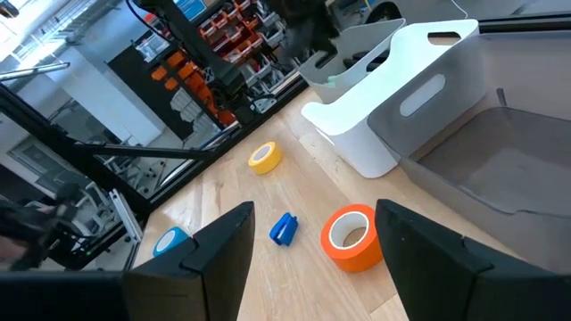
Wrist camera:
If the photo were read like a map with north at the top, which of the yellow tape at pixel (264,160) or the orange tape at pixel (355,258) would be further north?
the yellow tape
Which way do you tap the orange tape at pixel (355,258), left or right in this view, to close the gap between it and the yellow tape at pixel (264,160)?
left
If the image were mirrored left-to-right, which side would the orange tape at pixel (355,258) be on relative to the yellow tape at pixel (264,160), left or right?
left
